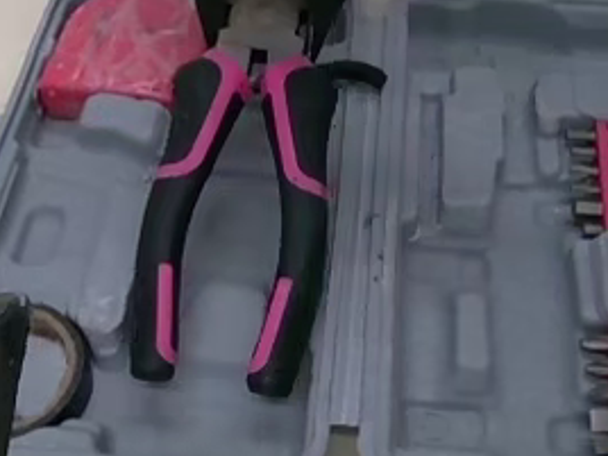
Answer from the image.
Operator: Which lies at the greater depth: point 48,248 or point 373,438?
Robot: Point 48,248.
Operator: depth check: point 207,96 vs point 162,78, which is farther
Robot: Point 162,78.
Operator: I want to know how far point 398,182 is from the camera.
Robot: Approximately 27.6 cm.
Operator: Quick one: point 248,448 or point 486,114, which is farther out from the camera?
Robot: Point 486,114.
